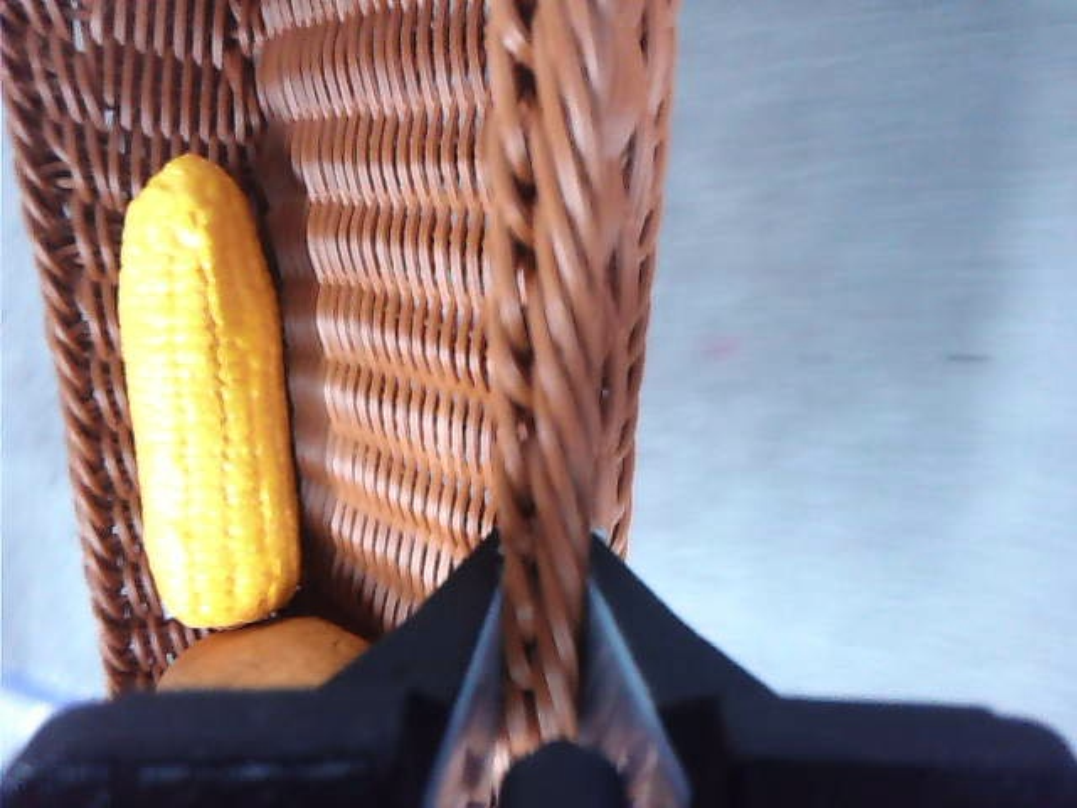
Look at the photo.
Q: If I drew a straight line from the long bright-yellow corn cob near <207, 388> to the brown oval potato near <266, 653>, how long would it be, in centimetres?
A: About 7.6 centimetres
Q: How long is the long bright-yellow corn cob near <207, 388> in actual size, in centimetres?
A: About 13.4 centimetres
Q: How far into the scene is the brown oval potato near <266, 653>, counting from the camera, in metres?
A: About 0.215 metres
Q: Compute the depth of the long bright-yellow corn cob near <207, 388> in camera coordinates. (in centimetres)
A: About 21.1 centimetres
